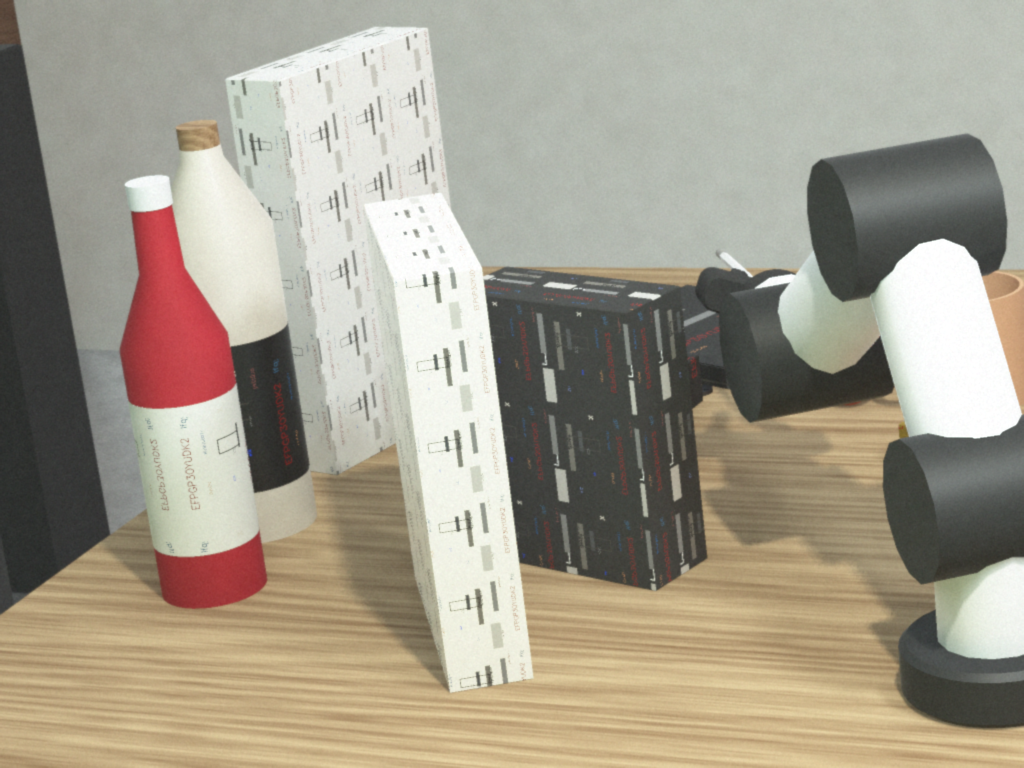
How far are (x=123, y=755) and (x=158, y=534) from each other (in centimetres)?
24.0

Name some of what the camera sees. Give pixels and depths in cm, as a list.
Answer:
- box (314, 193): 195.8 cm

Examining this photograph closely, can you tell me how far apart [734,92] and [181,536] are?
2857 mm

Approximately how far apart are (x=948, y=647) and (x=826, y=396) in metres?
0.223

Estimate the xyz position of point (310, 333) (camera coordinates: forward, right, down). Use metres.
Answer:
(1.980, -0.157, -0.039)

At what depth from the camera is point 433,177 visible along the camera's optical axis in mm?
2074

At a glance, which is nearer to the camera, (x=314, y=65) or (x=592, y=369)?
(x=592, y=369)

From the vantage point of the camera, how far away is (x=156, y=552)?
179.8 centimetres

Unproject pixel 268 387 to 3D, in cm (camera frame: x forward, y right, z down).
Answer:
(186.5, -17.9, 0.3)

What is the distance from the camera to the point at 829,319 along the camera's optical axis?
159.2 centimetres

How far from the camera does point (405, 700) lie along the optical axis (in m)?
1.607

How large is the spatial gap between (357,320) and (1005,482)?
70.5 centimetres

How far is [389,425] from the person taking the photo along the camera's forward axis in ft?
6.759

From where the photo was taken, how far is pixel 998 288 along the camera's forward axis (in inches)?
79.24

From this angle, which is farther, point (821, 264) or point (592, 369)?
point (592, 369)

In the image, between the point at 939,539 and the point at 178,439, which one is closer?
the point at 939,539

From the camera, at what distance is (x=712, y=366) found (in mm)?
2105

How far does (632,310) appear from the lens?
1.665 m
